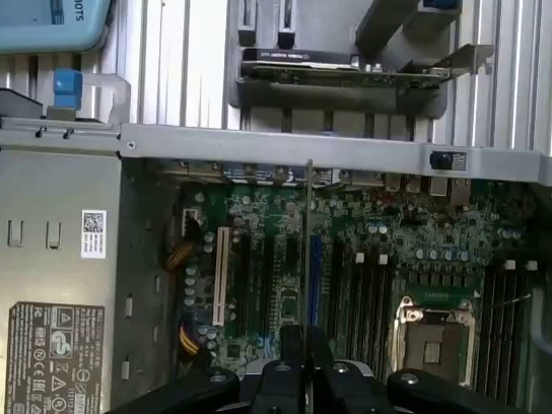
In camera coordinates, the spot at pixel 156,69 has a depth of 14.7 inches.
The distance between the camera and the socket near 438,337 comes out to 14.3 inches.
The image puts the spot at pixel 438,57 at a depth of 14.9 inches.
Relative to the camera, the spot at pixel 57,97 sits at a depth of 8.4 inches.
